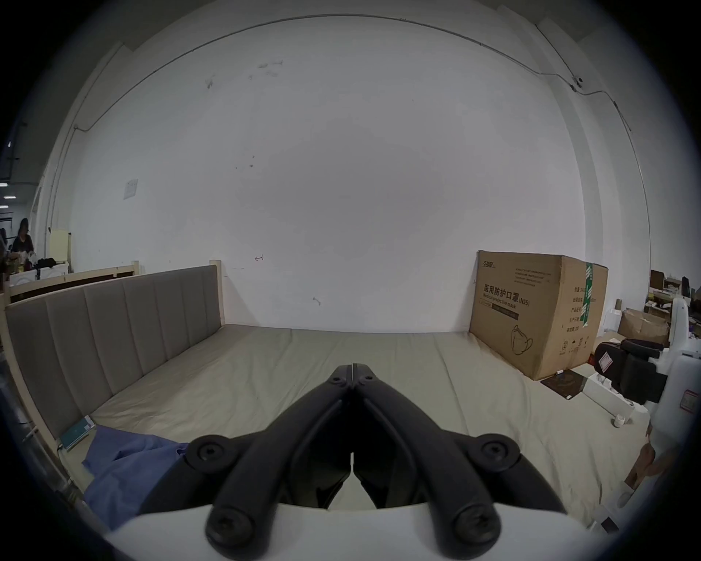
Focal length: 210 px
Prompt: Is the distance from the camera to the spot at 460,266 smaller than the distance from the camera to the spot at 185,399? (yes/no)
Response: no

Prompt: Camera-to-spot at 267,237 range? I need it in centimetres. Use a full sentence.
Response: The distance between the lens and the spot at 267,237 is 106.1 cm.

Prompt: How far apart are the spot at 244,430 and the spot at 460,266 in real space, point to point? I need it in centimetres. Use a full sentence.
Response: Measured point to point, the spot at 244,430 and the spot at 460,266 are 123.0 cm apart.

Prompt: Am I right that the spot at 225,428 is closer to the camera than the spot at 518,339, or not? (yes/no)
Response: yes

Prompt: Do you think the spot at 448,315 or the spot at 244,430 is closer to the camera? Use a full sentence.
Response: Between the spot at 448,315 and the spot at 244,430, the one closer to the camera is the spot at 244,430.

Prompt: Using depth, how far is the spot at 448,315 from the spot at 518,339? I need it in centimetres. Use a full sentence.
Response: distance from the spot at 448,315 to the spot at 518,339 is roughly 46.8 cm

